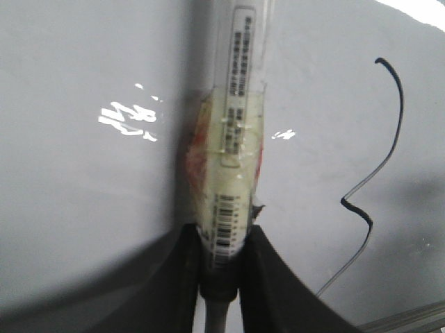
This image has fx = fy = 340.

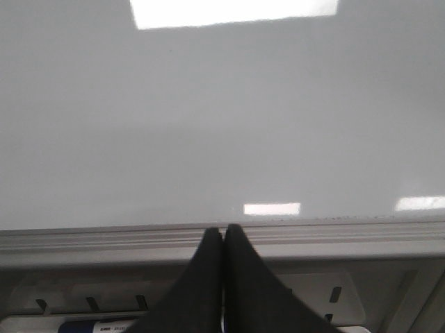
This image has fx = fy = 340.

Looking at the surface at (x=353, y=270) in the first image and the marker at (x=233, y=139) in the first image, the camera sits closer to the marker at (x=233, y=139) in the first image.
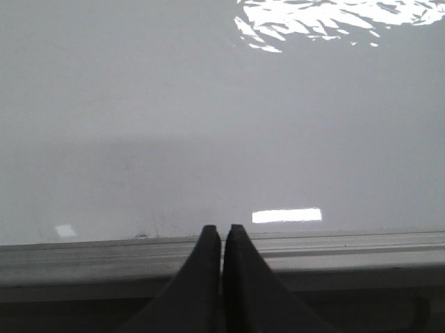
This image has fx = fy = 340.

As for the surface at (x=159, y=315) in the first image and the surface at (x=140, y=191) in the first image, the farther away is the surface at (x=140, y=191) in the first image.
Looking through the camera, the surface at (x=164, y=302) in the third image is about 7.0 cm away.
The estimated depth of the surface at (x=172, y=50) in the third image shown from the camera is 19.9 cm.
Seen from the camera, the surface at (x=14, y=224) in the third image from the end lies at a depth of 9.1 cm.
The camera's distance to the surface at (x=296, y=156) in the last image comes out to 18.8 cm.
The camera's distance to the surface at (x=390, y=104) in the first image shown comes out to 15.8 cm.
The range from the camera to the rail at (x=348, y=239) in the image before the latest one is 20.6 cm.
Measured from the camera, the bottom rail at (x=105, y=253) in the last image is 17.3 cm away.
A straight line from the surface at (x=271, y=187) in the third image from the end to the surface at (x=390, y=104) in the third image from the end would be 7.3 cm long.
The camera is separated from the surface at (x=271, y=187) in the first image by 13.2 cm.
